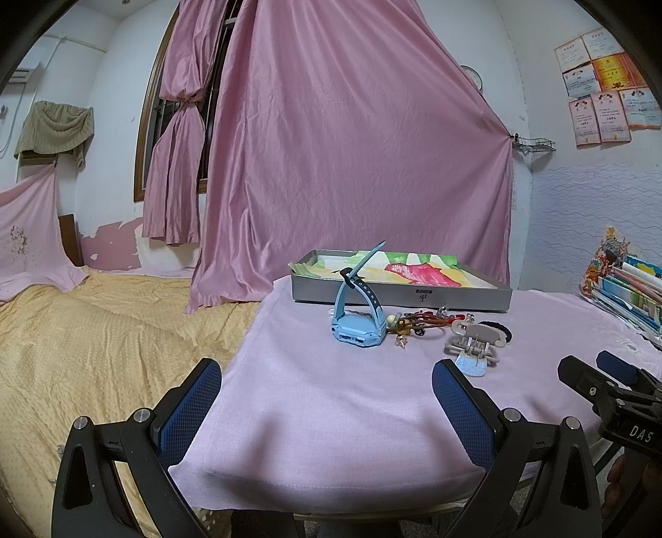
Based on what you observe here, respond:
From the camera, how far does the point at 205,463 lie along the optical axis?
11.0 centimetres

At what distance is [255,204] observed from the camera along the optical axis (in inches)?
40.58

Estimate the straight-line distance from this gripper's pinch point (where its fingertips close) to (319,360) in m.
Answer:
0.098

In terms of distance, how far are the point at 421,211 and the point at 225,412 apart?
1.175 m

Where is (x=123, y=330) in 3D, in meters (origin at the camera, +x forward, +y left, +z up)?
(0.677, 0.717, -0.151)

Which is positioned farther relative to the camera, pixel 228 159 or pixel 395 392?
pixel 228 159

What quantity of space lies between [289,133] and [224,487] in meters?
1.218

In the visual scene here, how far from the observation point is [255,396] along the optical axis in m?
0.172

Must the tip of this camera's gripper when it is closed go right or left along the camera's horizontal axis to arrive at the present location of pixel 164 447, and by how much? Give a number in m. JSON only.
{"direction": "left", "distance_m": 0.050}

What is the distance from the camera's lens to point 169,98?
1.004 m

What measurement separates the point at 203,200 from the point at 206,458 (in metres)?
1.467

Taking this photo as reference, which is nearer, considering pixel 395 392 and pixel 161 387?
pixel 395 392

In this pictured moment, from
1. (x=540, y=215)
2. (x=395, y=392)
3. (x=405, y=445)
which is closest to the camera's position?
(x=405, y=445)

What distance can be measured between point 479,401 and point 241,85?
55.45 inches

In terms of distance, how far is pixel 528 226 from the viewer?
117.1 centimetres

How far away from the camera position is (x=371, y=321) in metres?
0.266

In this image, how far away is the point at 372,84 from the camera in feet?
3.099

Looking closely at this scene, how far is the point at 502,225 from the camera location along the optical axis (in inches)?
43.67

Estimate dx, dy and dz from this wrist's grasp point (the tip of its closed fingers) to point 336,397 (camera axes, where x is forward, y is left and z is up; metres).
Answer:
(0.047, -0.007, -0.047)

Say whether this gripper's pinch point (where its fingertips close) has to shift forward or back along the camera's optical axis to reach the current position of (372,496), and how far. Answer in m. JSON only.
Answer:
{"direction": "back", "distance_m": 0.028}

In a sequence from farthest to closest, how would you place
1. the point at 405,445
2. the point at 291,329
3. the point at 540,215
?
the point at 540,215
the point at 291,329
the point at 405,445

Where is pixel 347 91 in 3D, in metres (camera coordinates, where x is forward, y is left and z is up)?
(0.970, -0.100, 0.963)

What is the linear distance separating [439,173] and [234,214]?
977 millimetres

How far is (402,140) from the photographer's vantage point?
1025mm

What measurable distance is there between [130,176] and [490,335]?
6.695ft

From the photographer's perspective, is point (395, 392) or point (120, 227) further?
point (120, 227)

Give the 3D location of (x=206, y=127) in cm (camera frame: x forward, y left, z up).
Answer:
(117.8, 72.7, 96.6)
